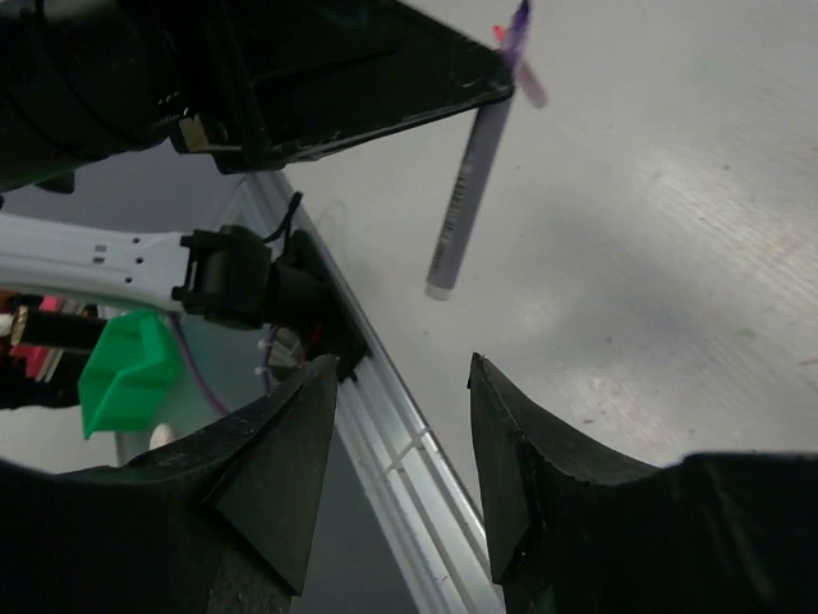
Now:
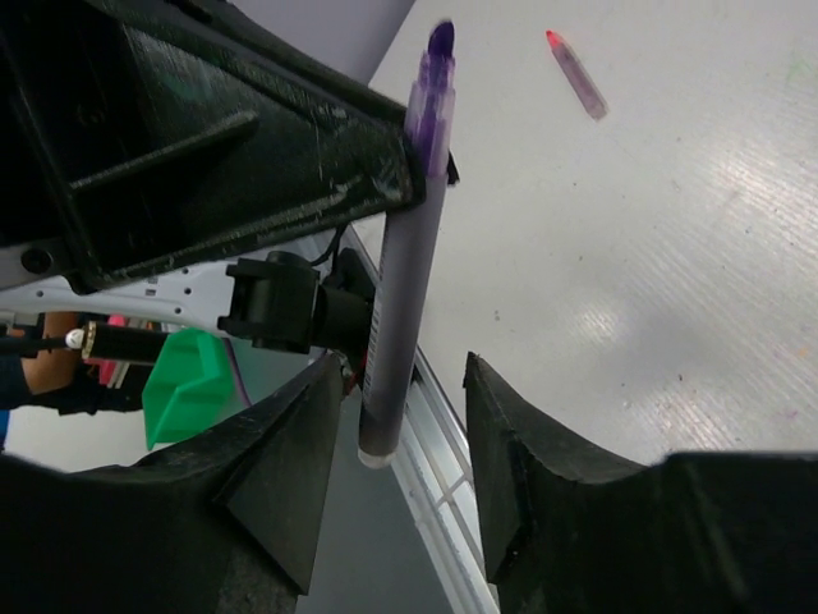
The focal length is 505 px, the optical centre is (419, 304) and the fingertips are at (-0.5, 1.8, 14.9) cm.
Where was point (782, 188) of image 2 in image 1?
[695, 170]
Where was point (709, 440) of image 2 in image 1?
[637, 404]
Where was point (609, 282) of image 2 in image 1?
[547, 256]
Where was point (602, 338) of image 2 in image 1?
[541, 307]
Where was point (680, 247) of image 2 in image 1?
[609, 223]
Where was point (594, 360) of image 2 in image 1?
[533, 327]
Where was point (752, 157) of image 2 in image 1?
[671, 143]
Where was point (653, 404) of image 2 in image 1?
[585, 364]
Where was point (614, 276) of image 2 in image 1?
[551, 251]
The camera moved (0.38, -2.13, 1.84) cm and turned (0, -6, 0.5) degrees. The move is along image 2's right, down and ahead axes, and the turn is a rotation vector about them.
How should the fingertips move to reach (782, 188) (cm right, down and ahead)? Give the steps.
Same point in image 1: (695, 170)
Lens distortion: small
Corrected for the turn = (695, 170) rotated by (0, 6, -0.5) degrees = (767, 158)
Shift in y = 158 - 188 = -30 px
Pixels from centre = 158 - 304 = -146 px
Depth = (focal length * move down - pixels from centre * move ahead) / shift = (505 * (-2.13) - (-146) * 1.84) / (-30) = (-1075.65 - (-268.64)) / (-30) = -807.01 / (-30) = 26.9 cm
Right of the camera ~ 19.6 cm
Down from the camera ~ -6.3 cm
Offset = (right, down, depth) - fingertips = (19.6, -6.3, 26.9) - (-0.5, 1.8, 14.9) = (20.1, -8.1, 12.0) cm
Would the fingertips close on that exact spot? no
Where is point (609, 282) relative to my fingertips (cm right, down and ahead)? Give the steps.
Same point in image 1: (547, 256)
Lens distortion: small
Corrected for the turn = (547, 256) rotated by (0, 6, -0.5) degrees = (605, 253)
Shift in y = 253 - 282 = -29 px
Pixels from centre = 253 - 304 = -51 px
Depth = (focal length * move down - pixels from centre * move ahead) / shift = (505 * (-2.13) - (-51) * 1.84) / (-29) = (-1075.65 - (-93.84)) / (-29) = -981.81 / (-29) = 33.9 cm
Right of the camera = (x - centre x) * depth / focal length = (609 - 419) * 33.9 / 505 = 12.8 cm
Down from the camera = (y - centre y) * depth / focal length = (282 - 304) * 33.9 / 505 = -1.5 cm
Offset = (right, down, depth) - fingertips = (12.8, -1.5, 33.9) - (-0.5, 1.8, 14.9) = (13.3, -3.3, 19.0) cm
Would the fingertips close on that exact spot? no
